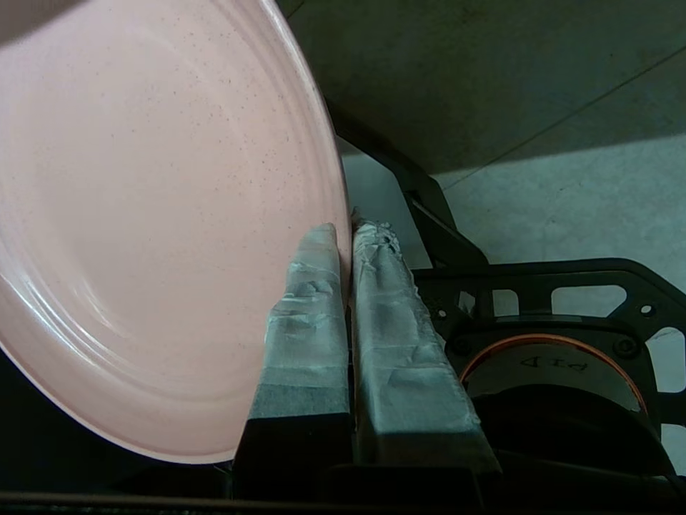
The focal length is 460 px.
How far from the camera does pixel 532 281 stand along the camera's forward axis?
0.268 metres

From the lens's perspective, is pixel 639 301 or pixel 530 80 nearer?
pixel 639 301

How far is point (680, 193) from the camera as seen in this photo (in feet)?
2.050

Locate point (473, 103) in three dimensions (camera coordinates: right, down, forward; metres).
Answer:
(0.181, -0.216, 0.659)

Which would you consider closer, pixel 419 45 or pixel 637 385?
pixel 637 385

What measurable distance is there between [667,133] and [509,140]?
182mm

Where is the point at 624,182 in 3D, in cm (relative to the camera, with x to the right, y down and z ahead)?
(37.5, -10.1, 64.0)

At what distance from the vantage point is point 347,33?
0.662m

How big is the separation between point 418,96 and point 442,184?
13.6 cm

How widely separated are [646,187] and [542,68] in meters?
0.210

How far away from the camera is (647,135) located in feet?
2.000

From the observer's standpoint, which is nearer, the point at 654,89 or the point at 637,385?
the point at 637,385

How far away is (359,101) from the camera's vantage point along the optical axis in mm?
703

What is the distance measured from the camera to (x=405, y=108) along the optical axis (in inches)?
27.14

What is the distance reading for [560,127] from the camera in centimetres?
63.8

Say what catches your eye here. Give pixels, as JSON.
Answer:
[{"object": "pink dish", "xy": [119, 214]}]

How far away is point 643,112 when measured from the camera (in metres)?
0.600

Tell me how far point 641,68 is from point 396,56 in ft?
0.988
